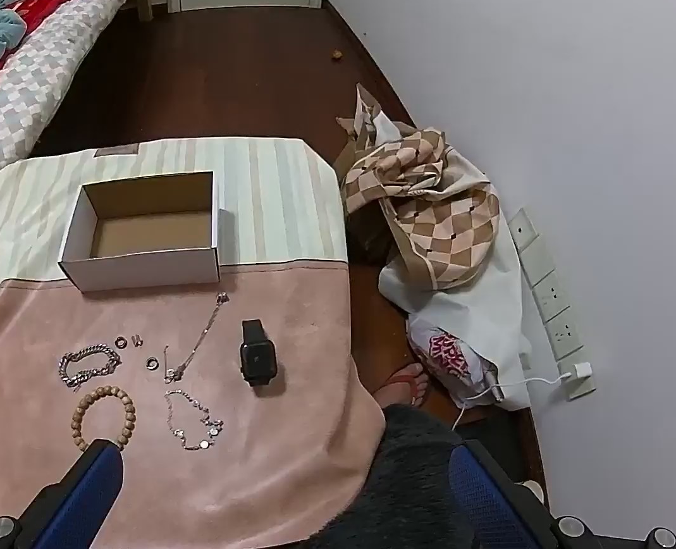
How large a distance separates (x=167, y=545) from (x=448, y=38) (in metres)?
1.352

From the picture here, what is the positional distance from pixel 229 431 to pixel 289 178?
356mm

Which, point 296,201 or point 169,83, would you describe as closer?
point 296,201

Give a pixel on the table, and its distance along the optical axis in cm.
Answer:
(225, 496), 32.1 cm

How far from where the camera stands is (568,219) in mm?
719

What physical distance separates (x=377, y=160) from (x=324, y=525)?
754 millimetres

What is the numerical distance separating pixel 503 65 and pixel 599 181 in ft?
1.330

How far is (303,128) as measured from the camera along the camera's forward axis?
134.2 centimetres

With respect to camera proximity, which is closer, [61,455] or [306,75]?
[61,455]

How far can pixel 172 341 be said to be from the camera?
1.299ft

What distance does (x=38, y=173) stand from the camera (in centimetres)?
48.7

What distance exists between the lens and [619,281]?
0.595m

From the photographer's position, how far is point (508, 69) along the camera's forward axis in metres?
0.814

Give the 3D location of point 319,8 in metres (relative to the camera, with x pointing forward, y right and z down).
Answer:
(2.099, -0.054, -1.736)

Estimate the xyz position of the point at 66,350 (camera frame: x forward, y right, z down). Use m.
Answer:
(0.361, -0.308, 0.078)

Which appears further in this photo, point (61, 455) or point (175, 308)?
point (175, 308)

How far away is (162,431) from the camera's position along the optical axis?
34.3 centimetres

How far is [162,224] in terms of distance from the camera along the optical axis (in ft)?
1.548
